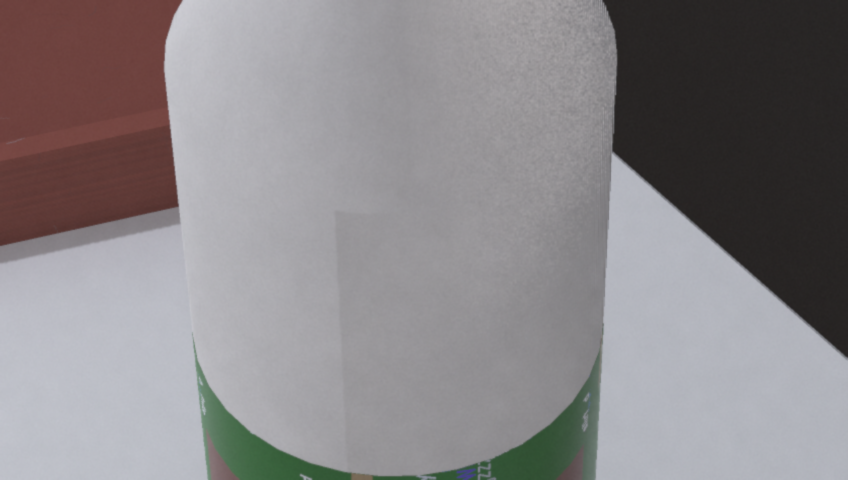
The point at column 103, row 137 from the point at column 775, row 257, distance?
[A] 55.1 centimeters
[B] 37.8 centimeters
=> [A] 55.1 centimeters
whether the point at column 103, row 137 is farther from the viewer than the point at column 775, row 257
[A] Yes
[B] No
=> [B] No
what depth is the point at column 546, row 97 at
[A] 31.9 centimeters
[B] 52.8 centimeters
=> [B] 52.8 centimeters
